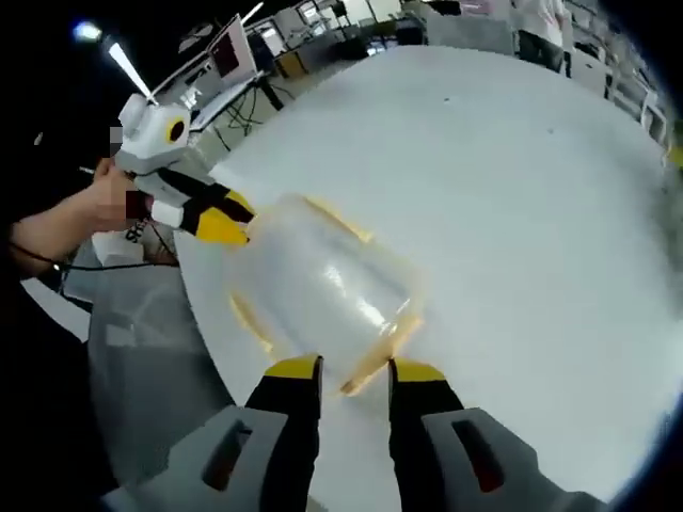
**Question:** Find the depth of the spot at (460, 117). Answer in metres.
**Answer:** 0.300 m

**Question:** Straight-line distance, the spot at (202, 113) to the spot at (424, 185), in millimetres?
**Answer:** 799 mm

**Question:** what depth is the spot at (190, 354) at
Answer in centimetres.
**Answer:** 25.2 cm

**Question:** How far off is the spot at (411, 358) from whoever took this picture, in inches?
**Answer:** 7.0 in

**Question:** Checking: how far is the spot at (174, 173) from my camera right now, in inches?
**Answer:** 7.0 in

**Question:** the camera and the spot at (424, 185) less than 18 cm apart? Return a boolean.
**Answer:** false

